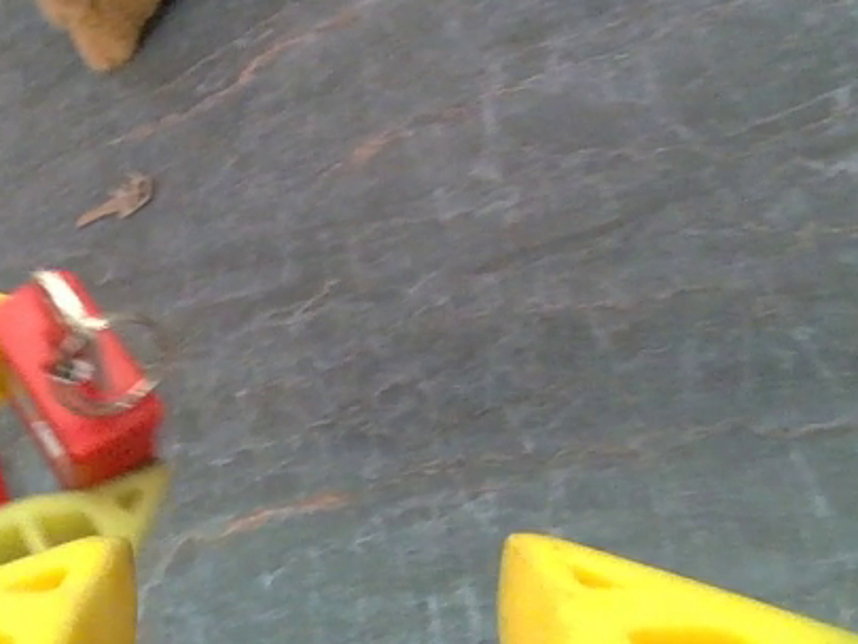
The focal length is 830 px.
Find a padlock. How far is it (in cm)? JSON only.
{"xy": [87, 403], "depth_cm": 16.1}
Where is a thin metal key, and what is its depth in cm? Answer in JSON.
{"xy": [130, 195], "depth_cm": 47.2}
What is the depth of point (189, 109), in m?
0.486
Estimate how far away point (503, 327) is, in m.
0.320
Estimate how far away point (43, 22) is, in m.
0.633
